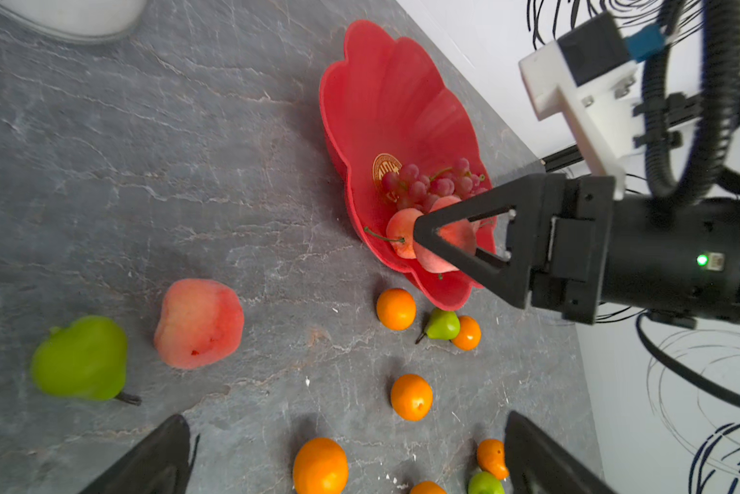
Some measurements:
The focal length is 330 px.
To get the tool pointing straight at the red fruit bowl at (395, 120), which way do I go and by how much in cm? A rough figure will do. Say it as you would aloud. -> right six centimetres / up four centimetres
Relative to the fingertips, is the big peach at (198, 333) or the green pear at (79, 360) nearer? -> the big peach
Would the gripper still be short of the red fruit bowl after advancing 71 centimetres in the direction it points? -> no
